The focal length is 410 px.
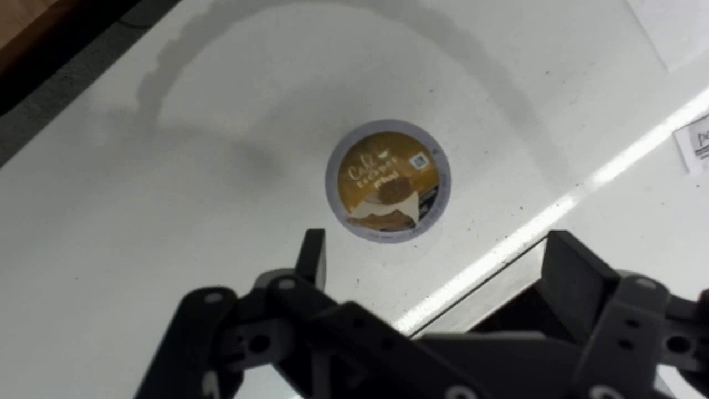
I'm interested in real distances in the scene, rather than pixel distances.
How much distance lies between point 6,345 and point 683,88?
0.378 metres

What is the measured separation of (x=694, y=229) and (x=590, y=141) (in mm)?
79

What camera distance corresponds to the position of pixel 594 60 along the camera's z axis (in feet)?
0.653

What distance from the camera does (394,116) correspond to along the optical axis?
20.3cm

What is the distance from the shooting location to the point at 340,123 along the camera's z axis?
202mm

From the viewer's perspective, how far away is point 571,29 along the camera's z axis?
0.196 metres

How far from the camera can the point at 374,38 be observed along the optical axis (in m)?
0.195

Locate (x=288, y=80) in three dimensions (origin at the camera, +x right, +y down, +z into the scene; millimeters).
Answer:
(-33, -59, 198)

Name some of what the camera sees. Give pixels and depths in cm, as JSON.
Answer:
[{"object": "printed gold-and-brown lid", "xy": [388, 181], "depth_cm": 16.3}]

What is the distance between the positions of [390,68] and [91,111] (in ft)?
0.484

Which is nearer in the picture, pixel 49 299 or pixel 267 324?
pixel 267 324

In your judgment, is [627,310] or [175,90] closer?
[627,310]

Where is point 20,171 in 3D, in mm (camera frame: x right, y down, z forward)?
(-168, -15, 203)

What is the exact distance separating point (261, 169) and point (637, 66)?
0.193 meters

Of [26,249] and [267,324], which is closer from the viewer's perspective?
[267,324]

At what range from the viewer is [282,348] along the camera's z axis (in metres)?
0.117

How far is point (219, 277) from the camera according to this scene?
217mm

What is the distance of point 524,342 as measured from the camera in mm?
95
